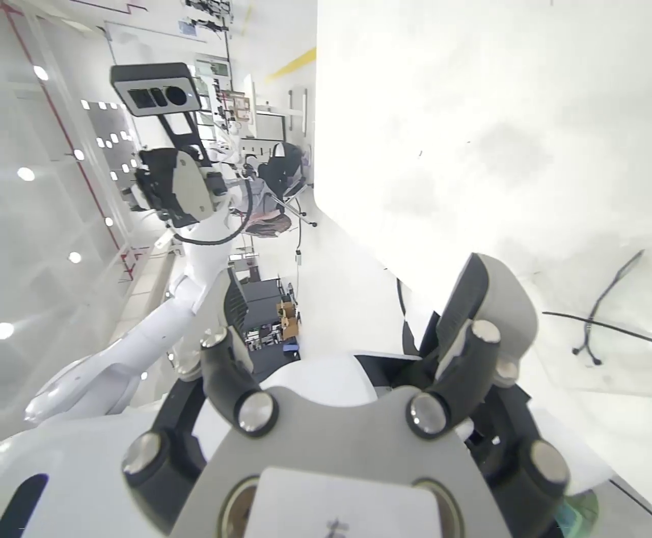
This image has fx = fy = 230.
So how far away from us is the spot at pixel (542, 168) in this picture? In mm, please. A rough figure will do. Digits only. Answer: 199
So how far away from us is the spot at pixel (504, 153) in this picture? In mm, please. A rough figure will do. Digits only. Answer: 225
So how far away from us is the spot at pixel (112, 217) in this picture? In mm, please. A rough figure will do. Digits only. Answer: 5762
So how far away from us is the spot at pixel (278, 287) in this picture? In mm, please. A rough figure will do. Digits only. Answer: 4720
